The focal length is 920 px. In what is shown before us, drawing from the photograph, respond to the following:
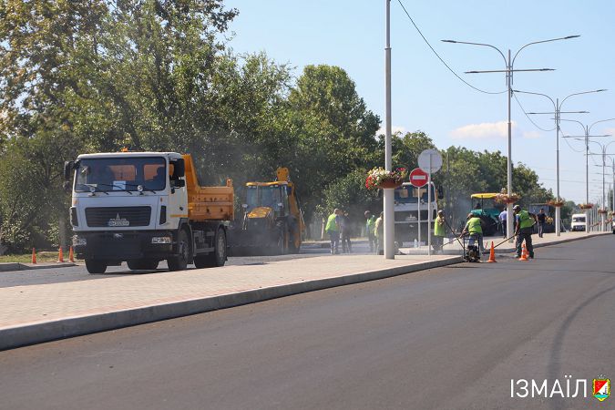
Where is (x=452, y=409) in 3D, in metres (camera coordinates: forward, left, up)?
(6.38, -1.00, -1.42)

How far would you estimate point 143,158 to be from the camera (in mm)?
22375

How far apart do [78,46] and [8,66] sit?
261 inches

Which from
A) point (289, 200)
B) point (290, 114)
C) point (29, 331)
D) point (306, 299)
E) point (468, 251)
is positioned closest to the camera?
point (29, 331)

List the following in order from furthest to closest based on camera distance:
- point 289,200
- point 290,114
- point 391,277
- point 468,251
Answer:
point 290,114 > point 289,200 > point 468,251 > point 391,277

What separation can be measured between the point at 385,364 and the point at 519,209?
2373 cm

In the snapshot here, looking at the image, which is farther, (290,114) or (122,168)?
(290,114)

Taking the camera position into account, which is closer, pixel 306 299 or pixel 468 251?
pixel 306 299

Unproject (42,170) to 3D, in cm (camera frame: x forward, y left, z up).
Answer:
(4678, 1346, 173)

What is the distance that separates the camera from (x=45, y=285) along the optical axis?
16.8 meters

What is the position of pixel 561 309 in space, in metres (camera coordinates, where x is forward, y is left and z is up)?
(13.34, -3.68, -1.51)

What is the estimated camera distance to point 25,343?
9.91 m

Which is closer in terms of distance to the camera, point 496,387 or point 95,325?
point 496,387

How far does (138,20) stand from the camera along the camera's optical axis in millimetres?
41250

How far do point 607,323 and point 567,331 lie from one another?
1071 mm

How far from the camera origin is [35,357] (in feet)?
29.3

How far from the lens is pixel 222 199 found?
85.6ft

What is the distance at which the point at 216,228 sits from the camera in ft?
84.8

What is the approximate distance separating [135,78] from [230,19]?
10345 millimetres

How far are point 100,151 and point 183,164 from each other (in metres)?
18.4

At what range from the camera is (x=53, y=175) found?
47469 millimetres

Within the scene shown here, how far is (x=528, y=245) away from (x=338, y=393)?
951 inches

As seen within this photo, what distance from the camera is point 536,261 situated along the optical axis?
94.7ft
